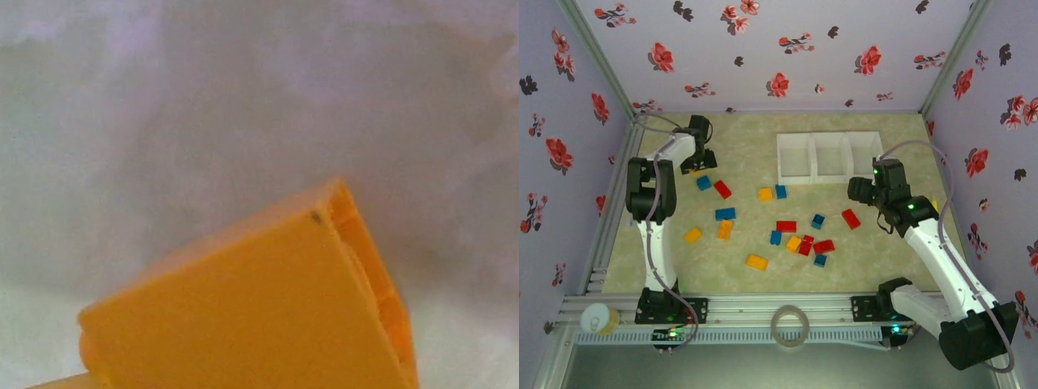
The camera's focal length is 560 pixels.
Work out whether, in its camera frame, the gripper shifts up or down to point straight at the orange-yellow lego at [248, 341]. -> That's a move up.
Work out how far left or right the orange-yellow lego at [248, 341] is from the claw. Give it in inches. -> 0.5 in to the left, roughly.
